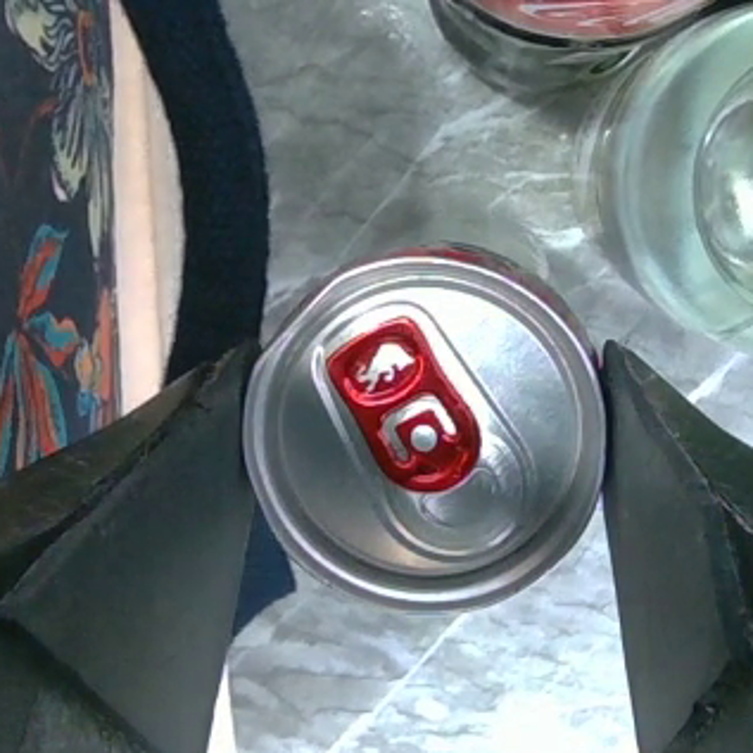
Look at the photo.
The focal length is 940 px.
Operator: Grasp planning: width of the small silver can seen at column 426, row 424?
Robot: 50 mm
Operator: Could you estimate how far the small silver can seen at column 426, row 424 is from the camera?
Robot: 129 mm
